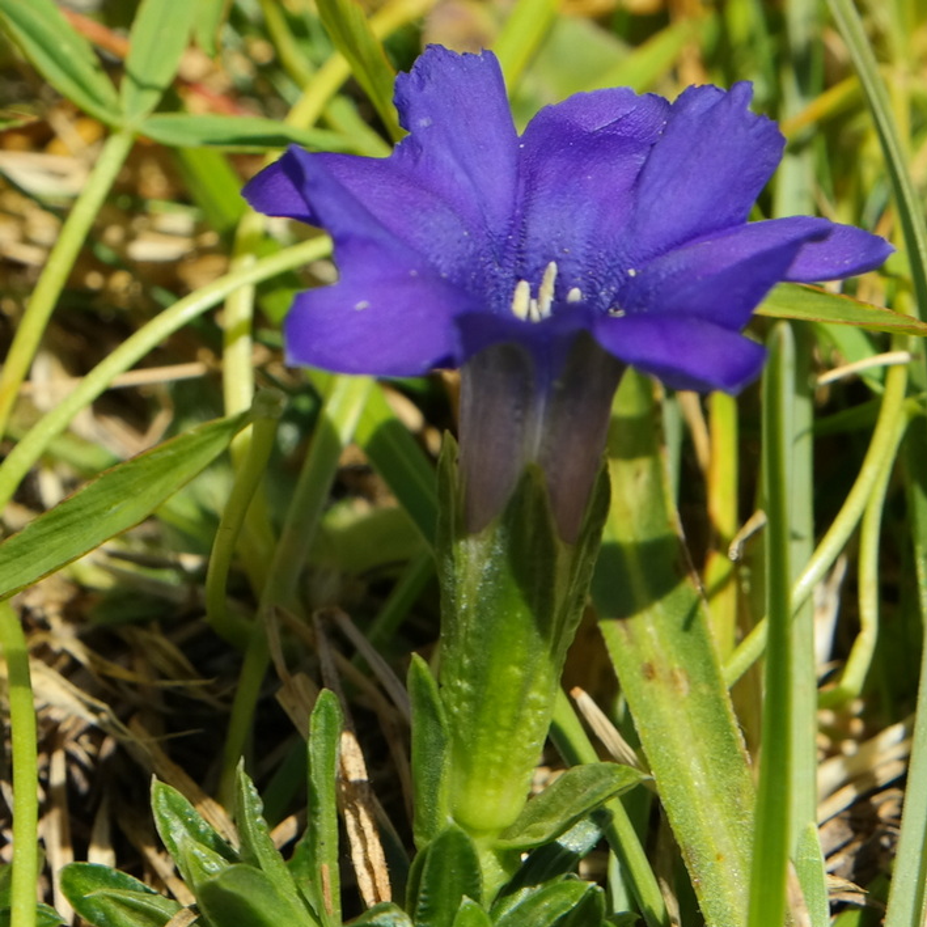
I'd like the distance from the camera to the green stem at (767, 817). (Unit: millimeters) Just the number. 76
